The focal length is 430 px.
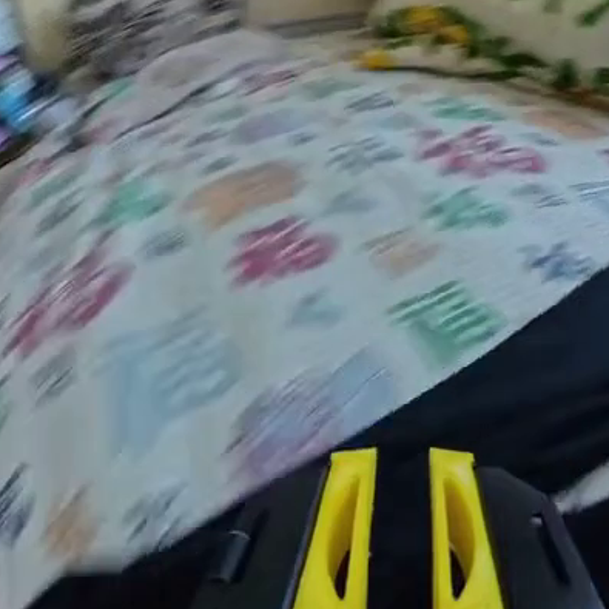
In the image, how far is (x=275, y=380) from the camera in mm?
461

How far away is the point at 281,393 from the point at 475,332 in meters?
0.223

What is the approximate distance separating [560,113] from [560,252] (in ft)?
2.266

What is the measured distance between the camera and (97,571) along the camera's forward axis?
12.94 inches

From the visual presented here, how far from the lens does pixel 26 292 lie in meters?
0.729

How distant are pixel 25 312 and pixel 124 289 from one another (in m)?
0.213

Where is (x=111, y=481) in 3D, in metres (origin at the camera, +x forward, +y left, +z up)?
(0.405, 0.206, -0.166)

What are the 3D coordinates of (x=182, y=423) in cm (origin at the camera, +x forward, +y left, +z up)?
(44.3, 13.2, -11.7)

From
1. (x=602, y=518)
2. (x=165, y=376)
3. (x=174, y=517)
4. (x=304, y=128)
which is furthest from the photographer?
(x=304, y=128)

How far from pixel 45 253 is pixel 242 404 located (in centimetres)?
62.1

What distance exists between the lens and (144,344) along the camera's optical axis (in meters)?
0.544

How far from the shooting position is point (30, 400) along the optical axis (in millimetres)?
521

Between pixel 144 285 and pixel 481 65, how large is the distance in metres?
1.136

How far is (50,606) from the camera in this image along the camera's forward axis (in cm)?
29.9

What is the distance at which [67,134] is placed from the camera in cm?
134.4

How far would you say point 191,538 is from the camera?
1.110 feet

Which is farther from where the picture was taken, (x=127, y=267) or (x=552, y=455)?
(x=127, y=267)

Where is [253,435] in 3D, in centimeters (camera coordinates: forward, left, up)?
(41.4, 5.2, -12.5)

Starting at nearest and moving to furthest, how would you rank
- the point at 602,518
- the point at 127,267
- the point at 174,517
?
1. the point at 602,518
2. the point at 174,517
3. the point at 127,267

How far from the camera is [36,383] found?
54.1cm

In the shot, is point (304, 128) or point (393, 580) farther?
point (304, 128)

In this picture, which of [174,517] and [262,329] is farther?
[262,329]

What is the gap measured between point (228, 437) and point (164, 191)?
0.607 metres
